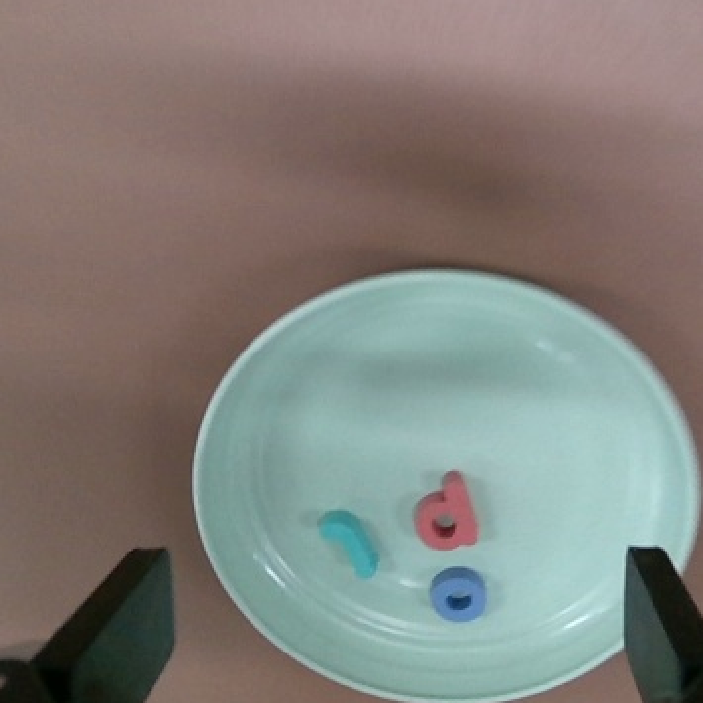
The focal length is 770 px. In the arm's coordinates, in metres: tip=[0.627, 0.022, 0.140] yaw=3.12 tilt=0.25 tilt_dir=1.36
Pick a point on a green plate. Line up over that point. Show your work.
Green plate: at (401, 379)
Going straight down, the gripper lands at: (439, 314)
Error right in the picture ≈ -0.016 m
Error up in the picture ≈ -0.028 m
Picture right, in the arm's axes = (cos(yaw), sin(yaw)) = (cos(3.12), sin(3.12)) = (-1.000, 0.022)
Picture up, in the arm's axes = (-sin(yaw), cos(yaw)) = (-0.022, -1.000)
Move = error right · picture right + error up · picture up = -0.016 · (-1.000, 0.022) + (-0.028) · (-0.022, -1.000) = (0.017, 0.028) m
New position = tip + move = (0.627, 0.022) + (0.017, 0.028) = (0.644, 0.050) m
Distance to move = √(0.017² + 0.028²) = 0.033 m
Lined up already (within 0.02 m)? 0.033 ≥ 0.02, so no
